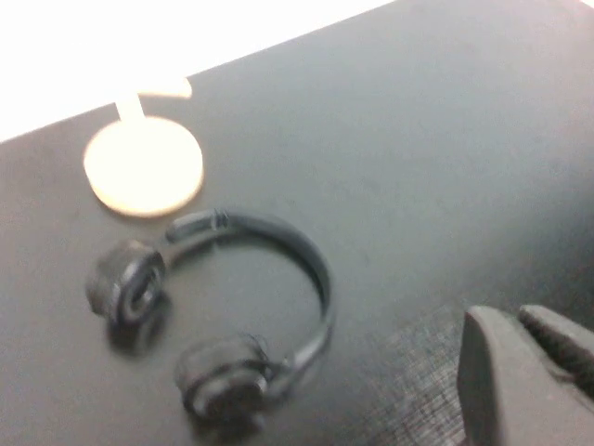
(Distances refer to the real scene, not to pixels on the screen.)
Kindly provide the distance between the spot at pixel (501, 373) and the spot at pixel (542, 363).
0.8 cm
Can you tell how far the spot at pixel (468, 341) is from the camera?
11.3 cm
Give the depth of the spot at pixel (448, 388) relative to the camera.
39.1 cm
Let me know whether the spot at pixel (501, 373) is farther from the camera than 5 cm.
Yes
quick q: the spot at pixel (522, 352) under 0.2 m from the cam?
Yes
